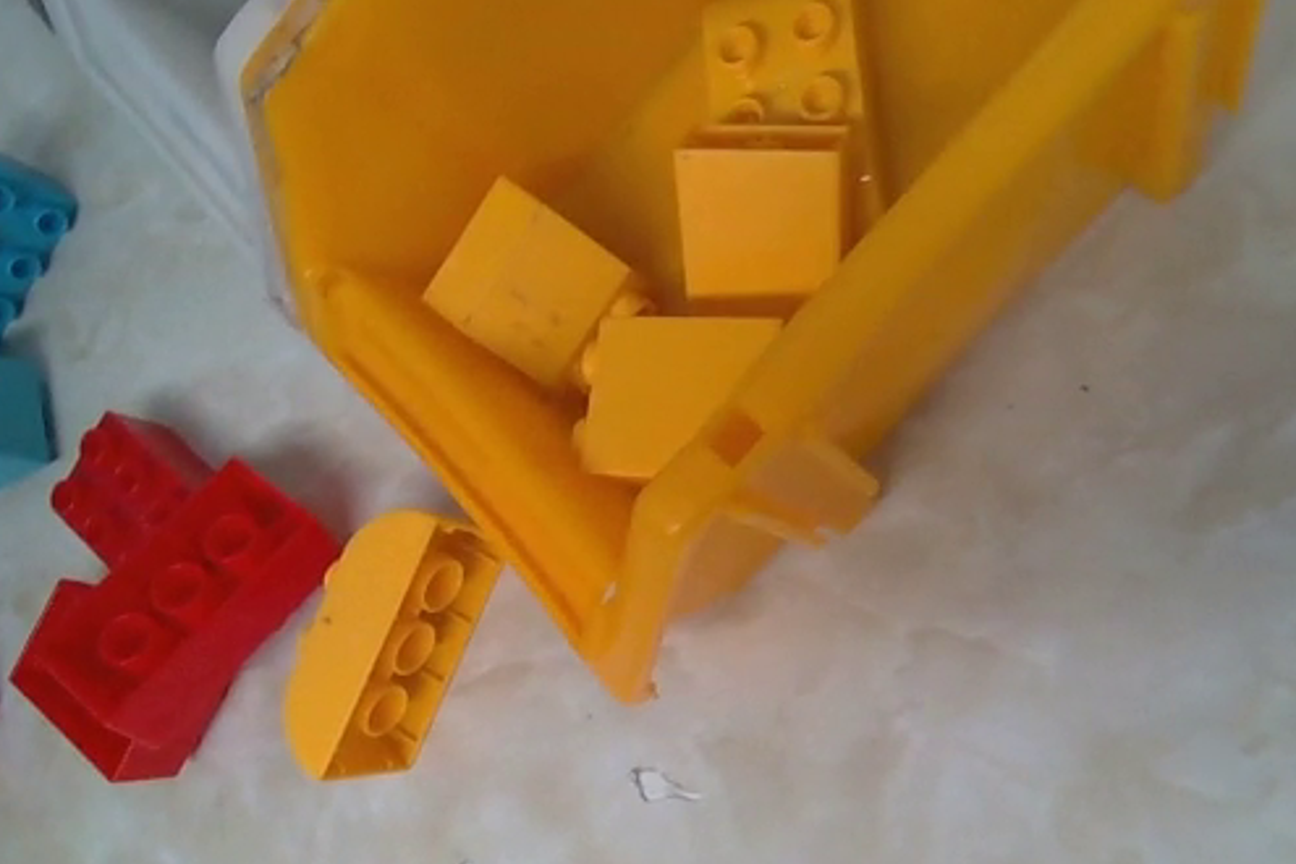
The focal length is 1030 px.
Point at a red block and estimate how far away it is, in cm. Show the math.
Pixel: (140, 472)
Endpoints: (74, 528), (170, 432)
Size in the image = √((170 - 74)² + (528 - 432)²) = 136 px
Physical size ≈ 3.5 cm
Distance = focal length × physical size / size in the image = 1030 × 3.5 / 136 = 26.5 cm
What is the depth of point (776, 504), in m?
0.16
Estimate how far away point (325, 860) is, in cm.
25.7
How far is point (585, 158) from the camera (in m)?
0.24
